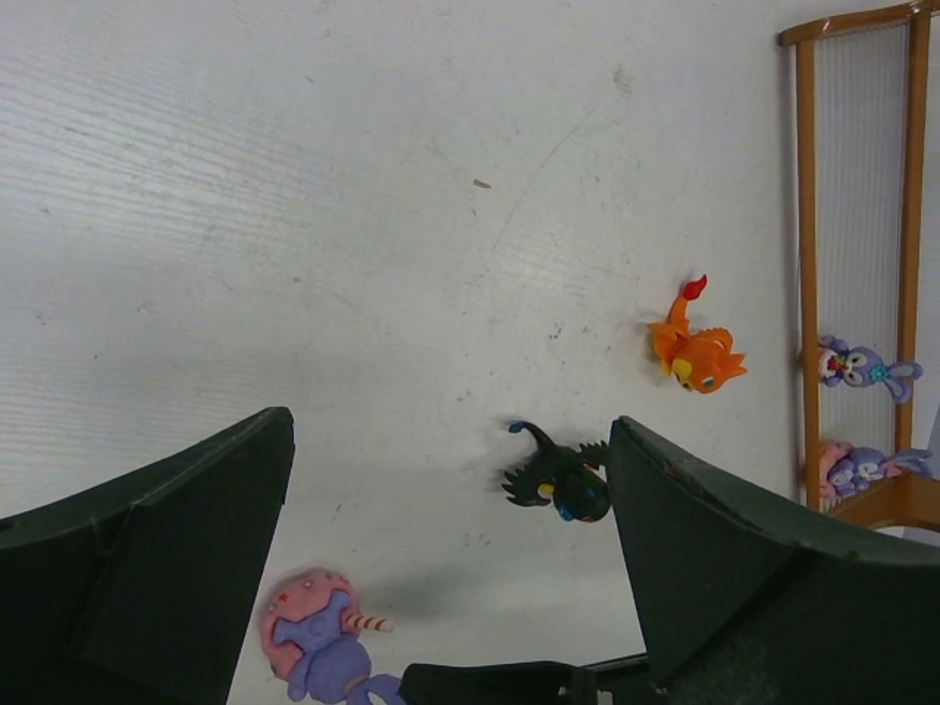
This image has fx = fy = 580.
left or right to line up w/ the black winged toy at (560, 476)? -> Right.
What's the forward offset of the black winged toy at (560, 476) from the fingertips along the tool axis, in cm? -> 9.8 cm.
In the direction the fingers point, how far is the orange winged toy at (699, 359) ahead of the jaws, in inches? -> 6.9 in.
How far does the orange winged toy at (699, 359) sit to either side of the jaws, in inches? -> 6.5 in to the right.
